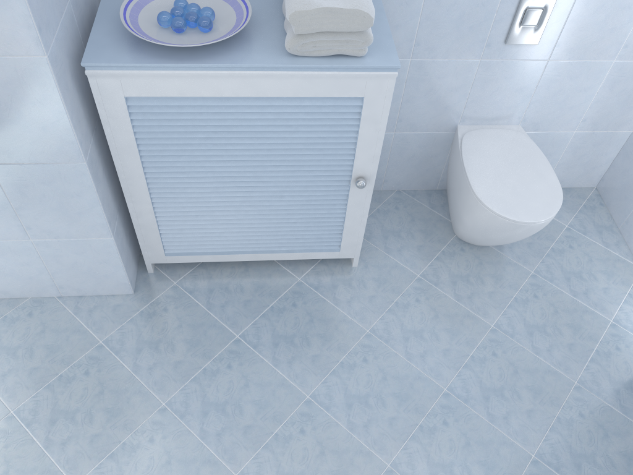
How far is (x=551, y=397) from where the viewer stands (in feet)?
6.16

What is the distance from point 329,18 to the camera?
1.34 metres

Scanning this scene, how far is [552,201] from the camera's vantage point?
6.32ft

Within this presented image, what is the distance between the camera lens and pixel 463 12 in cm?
180

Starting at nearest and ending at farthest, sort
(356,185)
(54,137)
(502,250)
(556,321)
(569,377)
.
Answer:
(54,137), (356,185), (569,377), (556,321), (502,250)

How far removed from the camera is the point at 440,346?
1975 millimetres

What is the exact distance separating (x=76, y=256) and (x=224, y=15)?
927 mm

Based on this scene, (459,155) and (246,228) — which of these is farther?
(459,155)

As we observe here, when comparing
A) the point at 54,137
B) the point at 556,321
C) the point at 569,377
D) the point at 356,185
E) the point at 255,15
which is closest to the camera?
the point at 54,137

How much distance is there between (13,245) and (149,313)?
1.64 ft

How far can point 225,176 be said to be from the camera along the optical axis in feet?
5.70

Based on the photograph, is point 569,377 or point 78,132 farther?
point 569,377

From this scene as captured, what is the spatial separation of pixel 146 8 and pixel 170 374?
3.74ft

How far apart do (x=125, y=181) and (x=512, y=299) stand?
148 cm

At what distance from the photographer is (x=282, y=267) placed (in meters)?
2.15

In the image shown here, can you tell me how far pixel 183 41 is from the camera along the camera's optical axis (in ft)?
4.67

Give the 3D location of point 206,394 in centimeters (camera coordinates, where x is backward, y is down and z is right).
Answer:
(-181, 52, -36)

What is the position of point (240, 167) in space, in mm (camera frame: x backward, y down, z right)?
(-1708, -219, -238)

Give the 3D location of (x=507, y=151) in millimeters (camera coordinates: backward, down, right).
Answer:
(-2076, -324, 725)

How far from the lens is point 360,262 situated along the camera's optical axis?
2186 millimetres

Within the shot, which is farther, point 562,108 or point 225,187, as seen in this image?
point 562,108

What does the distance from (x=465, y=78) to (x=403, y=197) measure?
605mm

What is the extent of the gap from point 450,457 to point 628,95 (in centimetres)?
153
